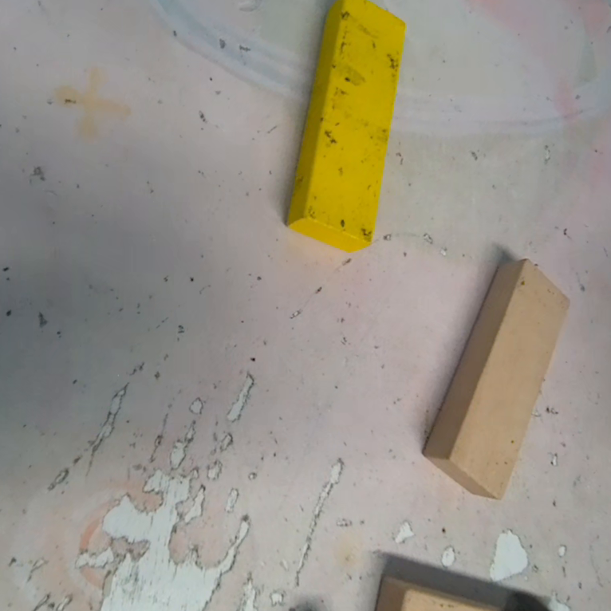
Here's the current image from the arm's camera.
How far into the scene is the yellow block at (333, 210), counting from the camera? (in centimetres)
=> 19.4 centimetres.
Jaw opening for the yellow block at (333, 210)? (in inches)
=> 1.3 inches.
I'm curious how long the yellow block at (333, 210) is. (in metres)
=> 0.095 metres.
